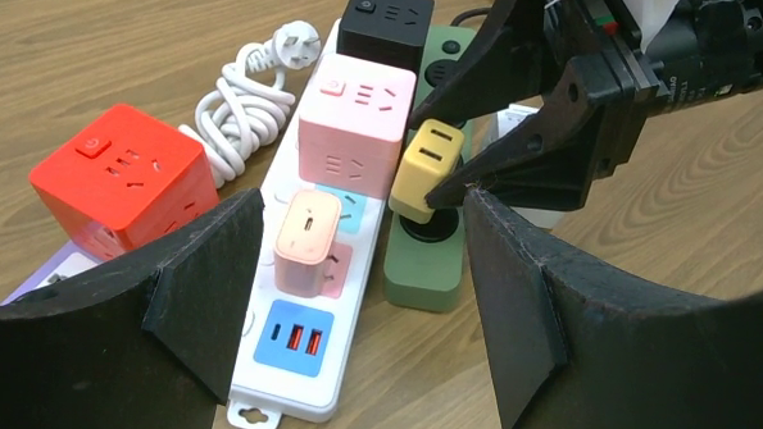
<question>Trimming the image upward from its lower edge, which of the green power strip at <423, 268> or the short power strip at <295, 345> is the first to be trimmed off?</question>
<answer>The short power strip.</answer>
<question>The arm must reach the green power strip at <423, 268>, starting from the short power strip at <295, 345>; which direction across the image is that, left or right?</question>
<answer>Right.</answer>
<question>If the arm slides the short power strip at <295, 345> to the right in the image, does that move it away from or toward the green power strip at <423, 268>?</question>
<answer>Toward.</answer>
